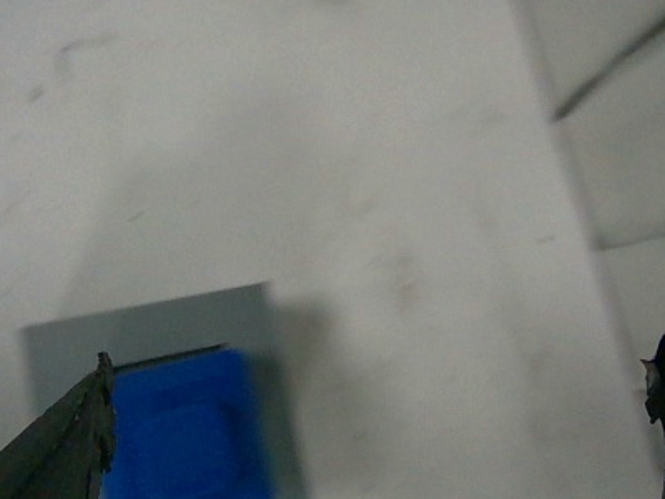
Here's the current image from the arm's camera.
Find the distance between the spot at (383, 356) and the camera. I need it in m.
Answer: 0.340 metres
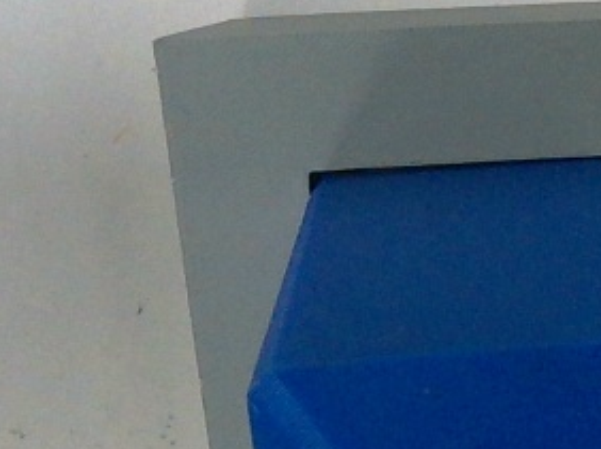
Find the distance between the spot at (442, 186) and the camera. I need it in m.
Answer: 0.114 metres
